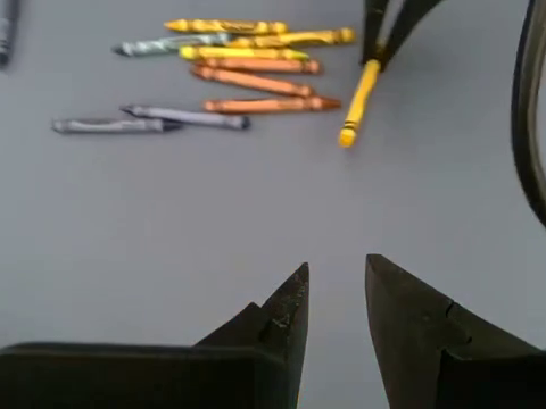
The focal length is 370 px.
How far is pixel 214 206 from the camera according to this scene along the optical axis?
0.23 m

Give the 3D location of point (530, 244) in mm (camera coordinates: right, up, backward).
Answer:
(147, -23, -201)

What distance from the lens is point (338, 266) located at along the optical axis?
21.2cm

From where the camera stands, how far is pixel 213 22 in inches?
10.82

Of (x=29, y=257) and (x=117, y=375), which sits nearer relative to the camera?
(x=117, y=375)

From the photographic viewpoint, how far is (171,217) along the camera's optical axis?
23.6cm

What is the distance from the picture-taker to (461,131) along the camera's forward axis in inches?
8.95

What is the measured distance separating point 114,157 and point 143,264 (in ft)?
0.26

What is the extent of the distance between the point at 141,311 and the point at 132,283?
1.8 centimetres

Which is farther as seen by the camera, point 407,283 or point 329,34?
point 329,34

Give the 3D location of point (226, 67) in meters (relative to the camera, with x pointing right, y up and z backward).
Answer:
(-0.032, 0.097, -0.263)

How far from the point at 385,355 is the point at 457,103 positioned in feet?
0.67

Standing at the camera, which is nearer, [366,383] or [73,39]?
[366,383]

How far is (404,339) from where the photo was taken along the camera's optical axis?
0.07m

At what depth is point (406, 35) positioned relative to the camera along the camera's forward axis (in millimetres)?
215

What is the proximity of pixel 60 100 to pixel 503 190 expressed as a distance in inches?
12.07

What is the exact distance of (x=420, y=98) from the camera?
23.8 centimetres

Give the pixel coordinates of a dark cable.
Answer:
(527,151)
